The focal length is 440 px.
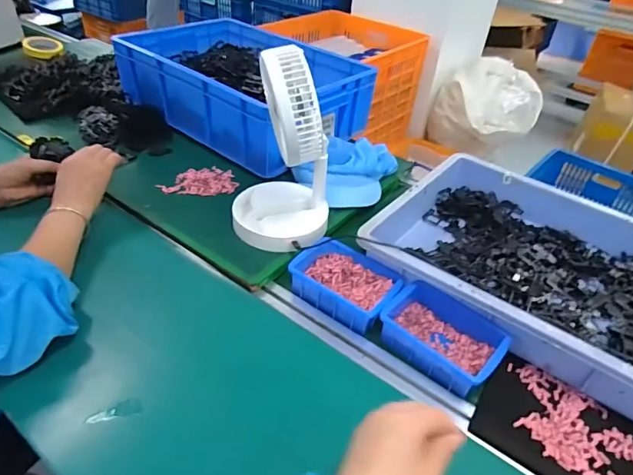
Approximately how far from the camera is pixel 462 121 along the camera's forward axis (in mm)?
1573

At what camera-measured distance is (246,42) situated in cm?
110.1

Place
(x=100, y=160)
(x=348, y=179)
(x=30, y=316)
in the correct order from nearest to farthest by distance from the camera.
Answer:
(x=30, y=316)
(x=100, y=160)
(x=348, y=179)

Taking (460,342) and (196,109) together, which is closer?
(460,342)

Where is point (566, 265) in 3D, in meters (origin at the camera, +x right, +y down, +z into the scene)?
(0.400, 0.045, 0.698)

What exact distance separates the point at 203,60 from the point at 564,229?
2.819 feet

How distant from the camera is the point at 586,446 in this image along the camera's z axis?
1.610ft

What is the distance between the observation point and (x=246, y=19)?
1.786 m

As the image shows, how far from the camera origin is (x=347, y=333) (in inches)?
23.87

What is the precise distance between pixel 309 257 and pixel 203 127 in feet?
1.319

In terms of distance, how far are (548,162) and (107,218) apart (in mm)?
1773

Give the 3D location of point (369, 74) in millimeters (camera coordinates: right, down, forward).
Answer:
(109, -336, 905)

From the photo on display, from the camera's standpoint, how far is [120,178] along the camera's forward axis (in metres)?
0.810

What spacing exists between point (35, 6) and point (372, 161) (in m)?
2.291

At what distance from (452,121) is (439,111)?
0.064m

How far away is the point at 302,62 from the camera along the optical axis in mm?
553

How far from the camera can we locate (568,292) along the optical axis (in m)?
0.665

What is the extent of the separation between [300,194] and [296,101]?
26.0 centimetres

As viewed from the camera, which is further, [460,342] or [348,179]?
[348,179]

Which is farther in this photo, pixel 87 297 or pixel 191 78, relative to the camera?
pixel 191 78

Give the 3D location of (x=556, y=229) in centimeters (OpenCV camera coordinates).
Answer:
(43.2, -1.5, 78.5)

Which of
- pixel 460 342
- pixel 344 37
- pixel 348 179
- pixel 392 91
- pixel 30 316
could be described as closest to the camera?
pixel 30 316

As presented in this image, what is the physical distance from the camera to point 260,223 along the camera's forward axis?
722mm
